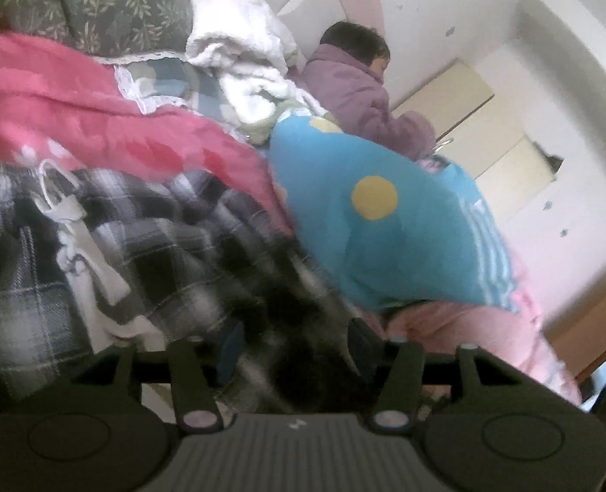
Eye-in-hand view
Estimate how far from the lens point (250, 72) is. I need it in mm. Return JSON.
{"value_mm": 501}
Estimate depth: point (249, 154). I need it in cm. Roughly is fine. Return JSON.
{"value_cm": 50}
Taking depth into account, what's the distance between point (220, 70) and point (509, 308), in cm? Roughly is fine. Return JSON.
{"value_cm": 57}
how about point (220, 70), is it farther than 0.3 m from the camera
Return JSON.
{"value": true}
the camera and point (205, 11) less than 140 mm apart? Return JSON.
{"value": false}
